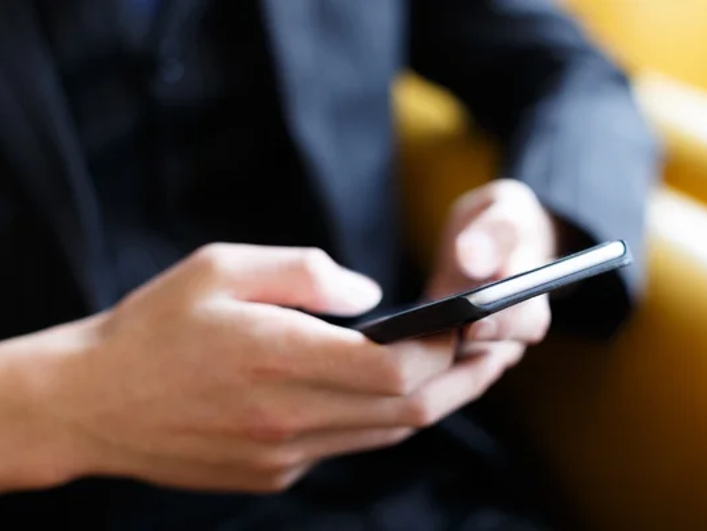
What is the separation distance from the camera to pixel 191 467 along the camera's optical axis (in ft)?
1.53

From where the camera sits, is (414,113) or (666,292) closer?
(666,292)

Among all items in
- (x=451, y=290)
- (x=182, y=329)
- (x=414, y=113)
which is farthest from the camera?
(x=414, y=113)

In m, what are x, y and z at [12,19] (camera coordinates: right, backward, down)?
(-0.19, -0.52, -0.14)

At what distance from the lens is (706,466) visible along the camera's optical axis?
0.52 m

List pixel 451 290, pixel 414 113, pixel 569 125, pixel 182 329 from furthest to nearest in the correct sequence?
pixel 414 113 → pixel 569 125 → pixel 451 290 → pixel 182 329

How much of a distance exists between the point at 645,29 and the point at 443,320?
0.55 metres

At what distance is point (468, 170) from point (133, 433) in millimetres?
354

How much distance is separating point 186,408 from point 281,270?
0.08 metres

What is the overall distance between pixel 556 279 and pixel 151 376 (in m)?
0.20

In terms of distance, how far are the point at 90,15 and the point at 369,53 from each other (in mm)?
196

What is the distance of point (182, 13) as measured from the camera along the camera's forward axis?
1.85 feet

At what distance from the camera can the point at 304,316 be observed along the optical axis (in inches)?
16.6

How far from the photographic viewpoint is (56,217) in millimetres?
536

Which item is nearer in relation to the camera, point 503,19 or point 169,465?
point 169,465

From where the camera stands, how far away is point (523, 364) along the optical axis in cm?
64

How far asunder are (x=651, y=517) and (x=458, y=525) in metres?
0.12

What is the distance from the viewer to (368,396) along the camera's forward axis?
43 centimetres

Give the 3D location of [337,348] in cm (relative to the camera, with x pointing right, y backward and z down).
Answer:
(-1, -41, 4)

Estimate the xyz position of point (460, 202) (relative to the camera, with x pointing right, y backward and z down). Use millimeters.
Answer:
(64, -545, -37)

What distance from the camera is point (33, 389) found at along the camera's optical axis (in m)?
0.46

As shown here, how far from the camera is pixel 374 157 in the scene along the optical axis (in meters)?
0.67
